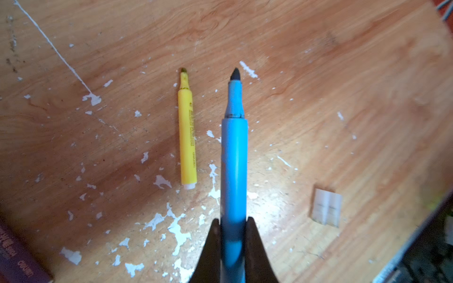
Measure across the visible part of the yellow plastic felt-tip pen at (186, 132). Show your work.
True size ≈ 12.4 cm
Edge pixels: (183, 68), (189, 189)
Size in pixels = √((189 - 183)² + (189 - 68)²) = 121 px
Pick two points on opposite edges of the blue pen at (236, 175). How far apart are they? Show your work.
True size ≈ 1.4 cm
Edge pixels: (221, 175), (246, 175)
Size in pixels = 246 - 221 = 25 px
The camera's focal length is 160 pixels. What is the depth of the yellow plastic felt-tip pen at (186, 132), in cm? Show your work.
Depth = focal length · true size / size in pixels = 160 · 12.4 / 121 = 16.4 cm
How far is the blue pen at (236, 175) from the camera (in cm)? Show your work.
Depth = focal length · true size / size in pixels = 160 · 1.4 / 25 = 9.0 cm
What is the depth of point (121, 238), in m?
0.16
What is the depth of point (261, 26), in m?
0.21
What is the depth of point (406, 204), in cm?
22.2
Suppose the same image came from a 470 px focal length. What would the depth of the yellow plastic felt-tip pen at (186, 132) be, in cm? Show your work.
Depth = focal length · true size / size in pixels = 470 · 12.4 / 121 = 48.2 cm
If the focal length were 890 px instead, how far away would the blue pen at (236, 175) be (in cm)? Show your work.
Depth = focal length · true size / size in pixels = 890 · 1.4 / 25 = 49.8 cm
